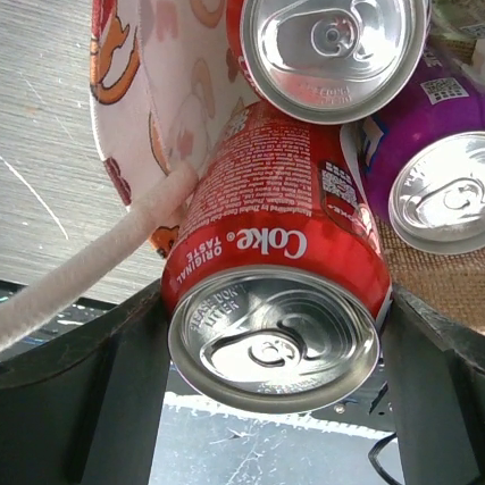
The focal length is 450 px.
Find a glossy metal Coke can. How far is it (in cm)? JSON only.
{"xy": [275, 287], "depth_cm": 10.6}
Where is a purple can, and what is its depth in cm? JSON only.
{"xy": [450, 173], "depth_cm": 15.9}
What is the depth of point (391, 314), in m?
0.12
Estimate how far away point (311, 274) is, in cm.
10.4
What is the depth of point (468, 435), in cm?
7.2
